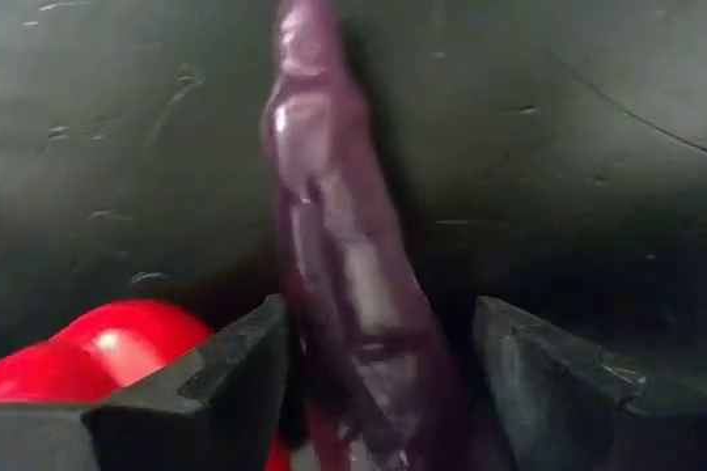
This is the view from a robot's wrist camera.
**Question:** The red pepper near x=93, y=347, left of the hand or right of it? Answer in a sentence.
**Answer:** The side of the gripper that the red pepper near x=93, y=347 is on is the left.

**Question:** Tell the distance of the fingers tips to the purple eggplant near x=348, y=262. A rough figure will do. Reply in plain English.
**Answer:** Distance from the fingertips to the purple eggplant near x=348, y=262: 1 inch.

